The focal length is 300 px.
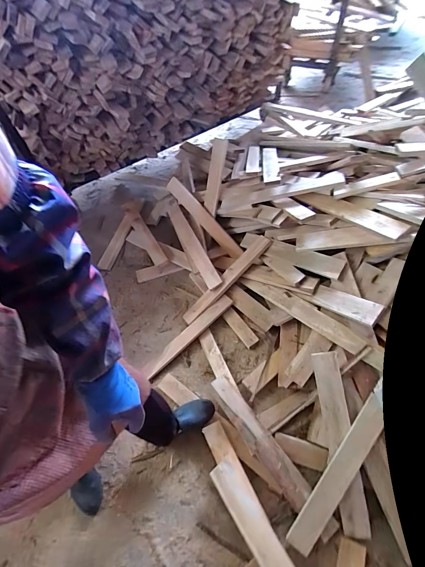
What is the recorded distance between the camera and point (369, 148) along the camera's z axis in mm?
1323

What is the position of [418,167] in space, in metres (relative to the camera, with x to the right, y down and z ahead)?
(0.686, -0.387, 1.004)

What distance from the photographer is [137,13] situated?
1.182m

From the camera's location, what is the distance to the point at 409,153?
101.2cm

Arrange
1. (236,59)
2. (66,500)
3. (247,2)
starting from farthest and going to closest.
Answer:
(236,59) → (247,2) → (66,500)

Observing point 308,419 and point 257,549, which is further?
point 308,419

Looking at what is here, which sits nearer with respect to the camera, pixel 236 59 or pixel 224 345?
pixel 224 345

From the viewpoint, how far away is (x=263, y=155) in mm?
1558

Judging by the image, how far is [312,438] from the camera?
0.978m

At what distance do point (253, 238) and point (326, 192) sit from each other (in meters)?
0.356

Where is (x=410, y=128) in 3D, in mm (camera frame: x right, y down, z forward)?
(721, -565, 1097)

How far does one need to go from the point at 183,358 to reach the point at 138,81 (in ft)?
4.043

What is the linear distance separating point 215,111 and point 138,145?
0.471 meters

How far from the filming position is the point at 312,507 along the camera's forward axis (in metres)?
0.884

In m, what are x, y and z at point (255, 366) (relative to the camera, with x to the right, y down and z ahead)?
(0.168, 0.325, 1.175)

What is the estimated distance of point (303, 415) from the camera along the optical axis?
41.92 inches

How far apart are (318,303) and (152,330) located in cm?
68.6

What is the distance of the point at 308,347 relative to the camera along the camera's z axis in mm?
1074

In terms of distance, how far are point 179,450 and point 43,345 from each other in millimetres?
751

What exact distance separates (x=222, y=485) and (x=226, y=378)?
0.326 m

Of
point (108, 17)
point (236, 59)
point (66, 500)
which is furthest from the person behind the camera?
point (236, 59)

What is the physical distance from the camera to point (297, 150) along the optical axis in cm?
155.0

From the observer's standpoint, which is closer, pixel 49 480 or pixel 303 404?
pixel 49 480
